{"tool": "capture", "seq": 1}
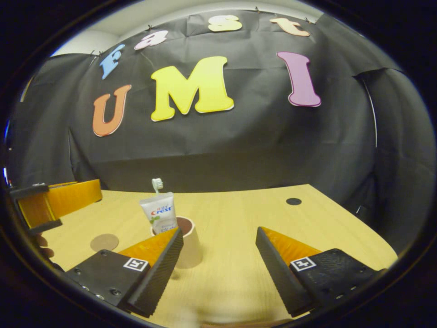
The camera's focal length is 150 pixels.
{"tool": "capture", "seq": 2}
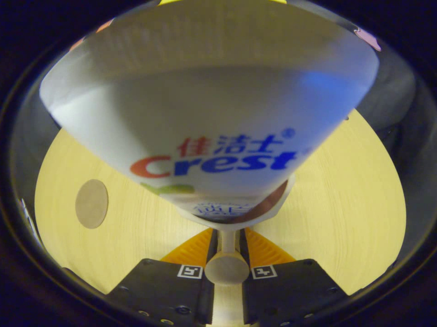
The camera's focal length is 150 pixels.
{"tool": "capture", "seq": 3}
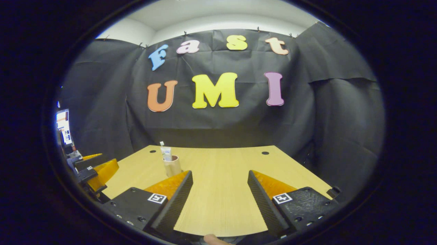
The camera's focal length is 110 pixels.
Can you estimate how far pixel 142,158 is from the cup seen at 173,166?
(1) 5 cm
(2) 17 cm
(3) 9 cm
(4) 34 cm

(4) 34 cm

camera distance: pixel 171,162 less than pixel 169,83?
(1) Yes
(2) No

(1) Yes

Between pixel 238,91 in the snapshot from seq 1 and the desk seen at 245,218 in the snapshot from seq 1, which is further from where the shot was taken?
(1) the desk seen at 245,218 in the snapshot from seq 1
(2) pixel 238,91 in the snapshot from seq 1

(2) pixel 238,91 in the snapshot from seq 1

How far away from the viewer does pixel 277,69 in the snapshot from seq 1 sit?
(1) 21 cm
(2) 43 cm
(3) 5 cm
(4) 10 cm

(2) 43 cm

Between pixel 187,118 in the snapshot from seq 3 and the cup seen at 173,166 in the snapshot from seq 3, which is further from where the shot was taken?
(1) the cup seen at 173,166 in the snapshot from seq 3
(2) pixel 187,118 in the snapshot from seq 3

(2) pixel 187,118 in the snapshot from seq 3

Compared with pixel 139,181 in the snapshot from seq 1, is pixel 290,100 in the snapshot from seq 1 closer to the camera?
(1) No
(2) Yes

(2) Yes

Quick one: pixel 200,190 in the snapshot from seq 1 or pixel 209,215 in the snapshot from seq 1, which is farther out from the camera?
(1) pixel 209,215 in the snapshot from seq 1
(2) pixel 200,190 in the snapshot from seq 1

(2) pixel 200,190 in the snapshot from seq 1

